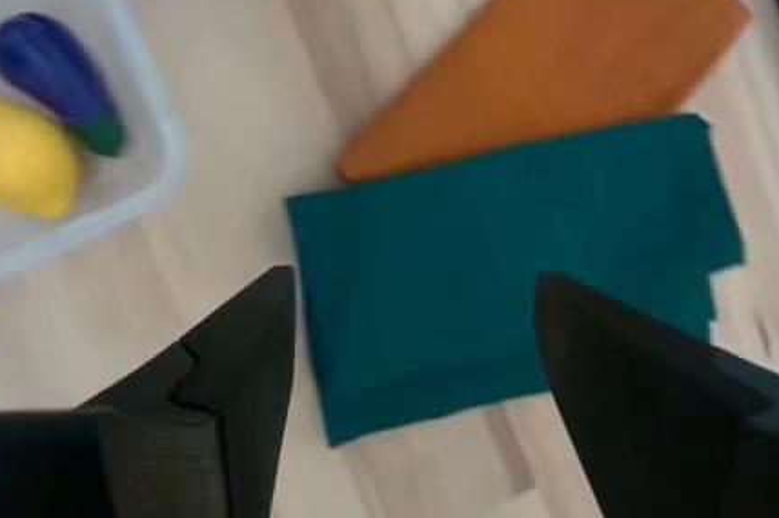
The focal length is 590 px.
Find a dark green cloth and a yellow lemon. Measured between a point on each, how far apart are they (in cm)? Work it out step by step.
Dark green cloth: at (597, 206), depth: about 31.7 cm
Yellow lemon: at (19, 148), depth: about 25.1 cm
Difference across the image: about 27.5 cm
Depth difference = 31.7 - 25.1 = 6.6 cm
Straight-line distance = sqrt(difference across the image^2 + depth difference^2) = sqrt(27.5^2 + 6.6^2) = 28.3 cm
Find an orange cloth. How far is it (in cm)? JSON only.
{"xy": [585, 53], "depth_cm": 32.3}
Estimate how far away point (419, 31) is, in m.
0.319
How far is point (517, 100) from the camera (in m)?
0.318
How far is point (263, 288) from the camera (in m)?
0.096
